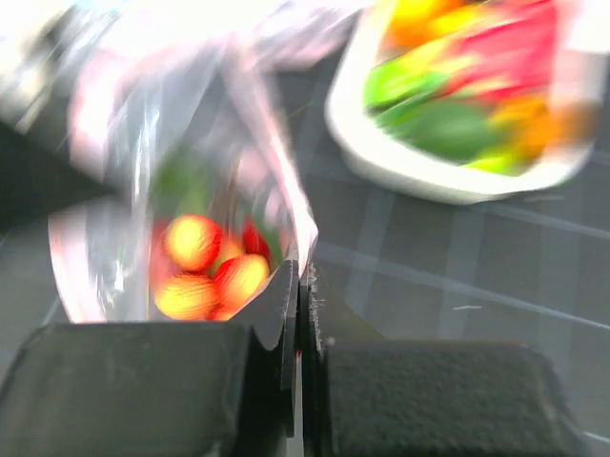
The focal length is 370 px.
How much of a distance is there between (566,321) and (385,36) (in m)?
0.376

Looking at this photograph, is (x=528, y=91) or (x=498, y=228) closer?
(x=528, y=91)

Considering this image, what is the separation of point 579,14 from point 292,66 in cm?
40.0

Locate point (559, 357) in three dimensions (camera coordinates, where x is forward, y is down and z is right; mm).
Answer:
(382, 134, 262)

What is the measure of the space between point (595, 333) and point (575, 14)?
41.5 centimetres

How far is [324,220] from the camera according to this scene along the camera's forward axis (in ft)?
1.466

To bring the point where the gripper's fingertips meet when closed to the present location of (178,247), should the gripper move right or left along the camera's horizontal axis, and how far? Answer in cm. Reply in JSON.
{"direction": "left", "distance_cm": 6.8}

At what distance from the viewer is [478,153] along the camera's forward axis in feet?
1.134

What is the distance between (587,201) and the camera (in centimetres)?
45.0

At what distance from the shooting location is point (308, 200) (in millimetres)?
457

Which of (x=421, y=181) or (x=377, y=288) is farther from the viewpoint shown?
(x=377, y=288)

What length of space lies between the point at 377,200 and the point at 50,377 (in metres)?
0.441

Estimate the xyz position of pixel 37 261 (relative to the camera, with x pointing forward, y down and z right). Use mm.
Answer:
(431, 39, -314)

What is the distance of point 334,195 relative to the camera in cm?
46.0

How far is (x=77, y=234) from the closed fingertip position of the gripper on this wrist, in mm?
102

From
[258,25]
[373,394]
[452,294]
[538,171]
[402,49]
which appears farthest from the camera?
[258,25]

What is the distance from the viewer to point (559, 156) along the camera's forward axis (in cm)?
35.8

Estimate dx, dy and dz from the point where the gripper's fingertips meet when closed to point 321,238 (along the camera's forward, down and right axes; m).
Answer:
(0.289, -0.006, 0.021)

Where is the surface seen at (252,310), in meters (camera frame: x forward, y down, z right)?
(0.092, 0.020, -0.013)

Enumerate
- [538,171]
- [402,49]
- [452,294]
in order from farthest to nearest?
[402,49]
[452,294]
[538,171]

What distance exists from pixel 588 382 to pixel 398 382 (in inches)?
18.19

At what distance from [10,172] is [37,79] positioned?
1.614 feet

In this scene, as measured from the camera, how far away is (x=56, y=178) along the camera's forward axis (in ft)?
0.475

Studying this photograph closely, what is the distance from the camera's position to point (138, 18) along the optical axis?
0.533 m

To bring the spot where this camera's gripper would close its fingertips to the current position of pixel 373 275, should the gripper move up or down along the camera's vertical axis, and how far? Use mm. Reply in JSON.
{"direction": "down", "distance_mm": 35}

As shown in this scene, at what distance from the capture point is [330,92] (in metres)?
0.522

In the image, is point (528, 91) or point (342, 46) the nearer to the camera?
point (528, 91)
